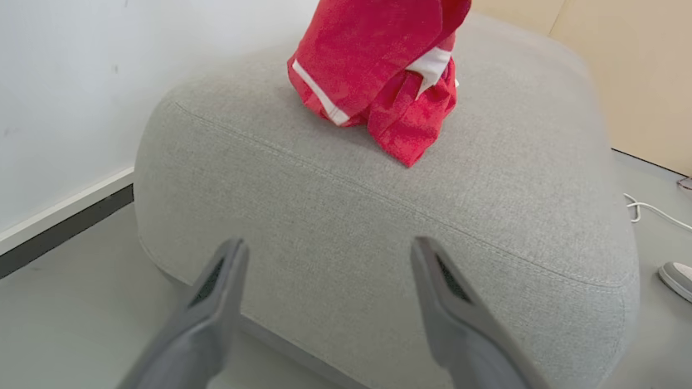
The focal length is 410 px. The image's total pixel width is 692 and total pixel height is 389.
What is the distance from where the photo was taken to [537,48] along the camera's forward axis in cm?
81.3

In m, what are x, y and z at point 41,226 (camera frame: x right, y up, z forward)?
(-0.453, -0.047, 0.564)

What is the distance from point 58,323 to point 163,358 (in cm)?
58.6

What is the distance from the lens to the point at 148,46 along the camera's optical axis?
640 millimetres

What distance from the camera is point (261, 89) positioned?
1.437ft

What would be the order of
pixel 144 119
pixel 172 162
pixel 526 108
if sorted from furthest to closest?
1. pixel 144 119
2. pixel 526 108
3. pixel 172 162

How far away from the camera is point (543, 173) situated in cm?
41.3

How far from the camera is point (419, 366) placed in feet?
1.28

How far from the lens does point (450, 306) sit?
8.2 centimetres

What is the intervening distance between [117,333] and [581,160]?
61.8cm

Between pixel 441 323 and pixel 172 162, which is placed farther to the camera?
pixel 172 162

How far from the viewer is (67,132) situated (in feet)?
1.84

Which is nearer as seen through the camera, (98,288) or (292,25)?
(98,288)

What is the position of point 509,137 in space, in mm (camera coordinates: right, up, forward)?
(176, 61, 449)

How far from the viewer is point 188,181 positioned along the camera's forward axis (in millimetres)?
413

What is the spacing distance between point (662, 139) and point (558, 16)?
597 millimetres

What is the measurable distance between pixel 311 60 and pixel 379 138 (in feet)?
0.32

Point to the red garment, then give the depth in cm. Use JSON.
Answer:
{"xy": [382, 42], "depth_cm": 34.0}

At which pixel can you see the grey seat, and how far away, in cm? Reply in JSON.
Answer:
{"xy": [519, 192], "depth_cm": 38.3}
